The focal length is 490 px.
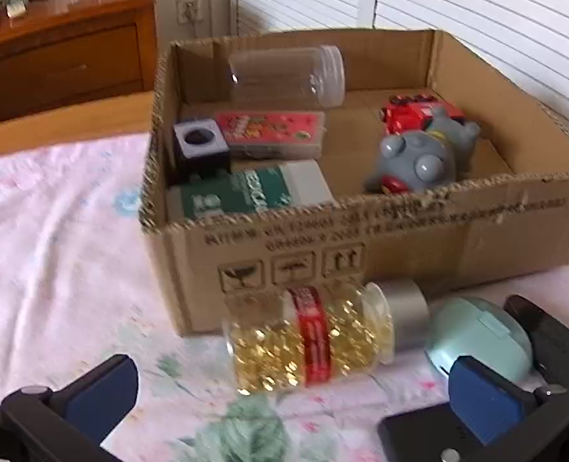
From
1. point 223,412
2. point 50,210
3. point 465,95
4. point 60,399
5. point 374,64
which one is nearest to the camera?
point 60,399

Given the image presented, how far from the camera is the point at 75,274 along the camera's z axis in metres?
0.28

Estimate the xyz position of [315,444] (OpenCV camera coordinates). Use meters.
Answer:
(0.014, 0.097, 0.205)

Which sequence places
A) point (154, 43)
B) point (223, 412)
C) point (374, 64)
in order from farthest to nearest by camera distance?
point (154, 43) → point (374, 64) → point (223, 412)

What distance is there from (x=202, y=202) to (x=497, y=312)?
16.3cm

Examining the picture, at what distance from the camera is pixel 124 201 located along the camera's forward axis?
332 mm

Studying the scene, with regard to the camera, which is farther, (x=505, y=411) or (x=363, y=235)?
(x=363, y=235)

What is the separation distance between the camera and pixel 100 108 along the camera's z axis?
0.44 m

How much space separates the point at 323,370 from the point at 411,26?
27.13 inches

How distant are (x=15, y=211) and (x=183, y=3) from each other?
4.325ft

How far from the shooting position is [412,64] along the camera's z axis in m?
0.43

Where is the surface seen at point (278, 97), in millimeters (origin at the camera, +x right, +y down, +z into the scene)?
(-5, -111, 394)

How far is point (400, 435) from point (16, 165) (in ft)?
1.18

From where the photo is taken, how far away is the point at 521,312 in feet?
0.81

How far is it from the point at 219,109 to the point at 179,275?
0.752ft

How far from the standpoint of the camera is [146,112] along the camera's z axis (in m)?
0.43

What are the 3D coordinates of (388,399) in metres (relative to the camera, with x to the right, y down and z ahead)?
(0.050, 0.082, 0.222)

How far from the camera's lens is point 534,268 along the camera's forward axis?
26.9cm

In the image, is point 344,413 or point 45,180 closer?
point 344,413

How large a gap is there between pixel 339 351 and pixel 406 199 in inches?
2.90

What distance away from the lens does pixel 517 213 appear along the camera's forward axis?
0.23 m

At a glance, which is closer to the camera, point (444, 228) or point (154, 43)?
point (444, 228)

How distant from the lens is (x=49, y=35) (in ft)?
3.06
